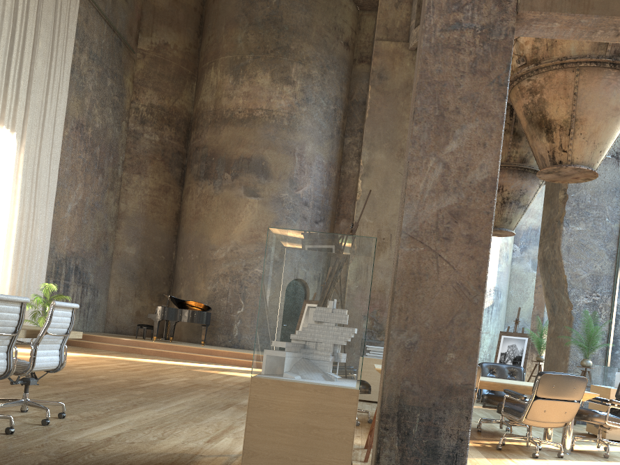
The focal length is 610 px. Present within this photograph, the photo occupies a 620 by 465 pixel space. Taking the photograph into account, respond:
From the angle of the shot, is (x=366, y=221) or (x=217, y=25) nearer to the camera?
(x=366, y=221)

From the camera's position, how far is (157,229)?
19501 mm

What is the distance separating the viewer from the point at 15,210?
13184 mm

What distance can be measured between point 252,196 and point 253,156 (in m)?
1.19

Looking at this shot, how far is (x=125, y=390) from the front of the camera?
766 centimetres

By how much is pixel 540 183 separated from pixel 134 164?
38.9ft

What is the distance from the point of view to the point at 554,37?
15.4ft

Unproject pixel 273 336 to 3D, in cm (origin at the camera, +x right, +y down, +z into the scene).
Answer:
(-263, 749, 4385)

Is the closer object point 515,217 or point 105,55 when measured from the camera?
point 515,217

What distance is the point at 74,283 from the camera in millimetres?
16333

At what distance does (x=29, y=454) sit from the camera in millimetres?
3832

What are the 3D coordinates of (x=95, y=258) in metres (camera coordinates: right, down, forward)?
(-6.08, 0.74, 17.51)

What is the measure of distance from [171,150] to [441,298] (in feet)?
55.8

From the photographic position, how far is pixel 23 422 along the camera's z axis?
4.87 meters

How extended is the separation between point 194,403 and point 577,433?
544 centimetres

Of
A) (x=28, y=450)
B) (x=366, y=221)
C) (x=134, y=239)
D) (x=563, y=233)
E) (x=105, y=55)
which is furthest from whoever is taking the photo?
(x=134, y=239)

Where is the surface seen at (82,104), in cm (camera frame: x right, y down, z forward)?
(-582, -322, 1637)

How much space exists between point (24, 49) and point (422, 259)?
12008 mm

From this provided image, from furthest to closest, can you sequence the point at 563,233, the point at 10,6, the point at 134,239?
1. the point at 134,239
2. the point at 10,6
3. the point at 563,233

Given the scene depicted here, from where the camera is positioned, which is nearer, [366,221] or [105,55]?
[366,221]

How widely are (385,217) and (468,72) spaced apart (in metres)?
6.97

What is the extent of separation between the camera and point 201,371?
11.9m

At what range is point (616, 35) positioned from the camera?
4.57 metres
